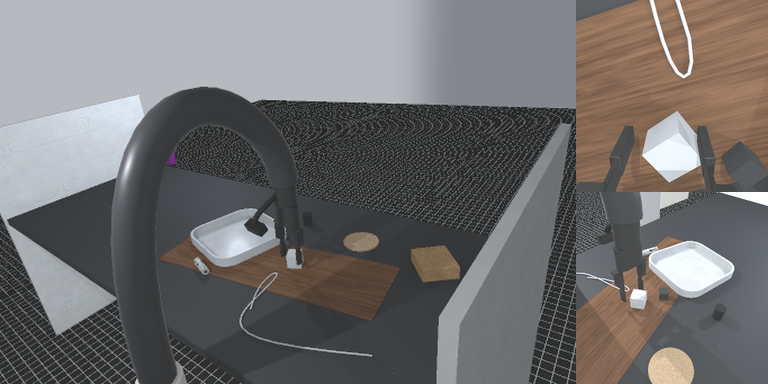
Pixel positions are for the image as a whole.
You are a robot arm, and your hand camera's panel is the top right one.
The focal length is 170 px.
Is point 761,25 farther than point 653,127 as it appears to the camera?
No

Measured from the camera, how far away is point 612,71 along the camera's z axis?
155mm

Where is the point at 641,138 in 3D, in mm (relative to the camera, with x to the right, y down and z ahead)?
(-33, 45, 181)

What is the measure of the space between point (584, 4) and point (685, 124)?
134mm

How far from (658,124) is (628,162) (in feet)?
0.205

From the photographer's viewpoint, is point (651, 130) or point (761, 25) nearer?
point (761, 25)

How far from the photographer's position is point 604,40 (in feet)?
0.475

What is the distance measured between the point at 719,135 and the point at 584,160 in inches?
5.95

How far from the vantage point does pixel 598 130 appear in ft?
0.582

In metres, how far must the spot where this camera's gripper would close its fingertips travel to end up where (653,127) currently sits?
0.030

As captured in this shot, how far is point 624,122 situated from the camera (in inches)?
6.85

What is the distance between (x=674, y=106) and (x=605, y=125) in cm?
7.4

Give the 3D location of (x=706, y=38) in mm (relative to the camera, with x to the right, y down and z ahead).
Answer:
(29, -48, 145)

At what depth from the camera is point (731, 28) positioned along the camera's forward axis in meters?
0.142

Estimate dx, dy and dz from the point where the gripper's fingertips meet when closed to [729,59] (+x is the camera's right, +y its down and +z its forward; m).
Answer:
(0.056, -0.064, 0.004)

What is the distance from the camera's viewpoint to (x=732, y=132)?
179mm

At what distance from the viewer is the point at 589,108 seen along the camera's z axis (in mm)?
168

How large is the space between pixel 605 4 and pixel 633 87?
7.1 centimetres

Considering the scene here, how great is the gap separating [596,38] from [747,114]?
0.511 feet

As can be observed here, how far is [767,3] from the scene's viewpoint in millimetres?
135

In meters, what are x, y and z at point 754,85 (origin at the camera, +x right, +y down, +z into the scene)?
(0.077, -0.009, 0.160)

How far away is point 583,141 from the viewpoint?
0.182m
